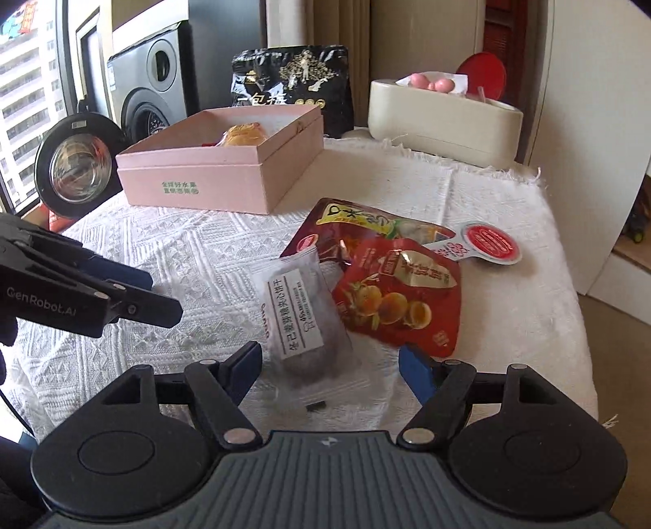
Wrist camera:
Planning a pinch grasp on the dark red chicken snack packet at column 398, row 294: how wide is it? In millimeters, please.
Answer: 76mm.
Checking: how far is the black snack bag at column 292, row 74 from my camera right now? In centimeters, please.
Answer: 43.9cm.
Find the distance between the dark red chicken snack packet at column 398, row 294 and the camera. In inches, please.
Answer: 7.0in.
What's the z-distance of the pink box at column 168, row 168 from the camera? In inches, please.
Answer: 10.4in.
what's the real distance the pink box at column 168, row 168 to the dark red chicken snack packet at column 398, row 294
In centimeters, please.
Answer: 25.1cm.
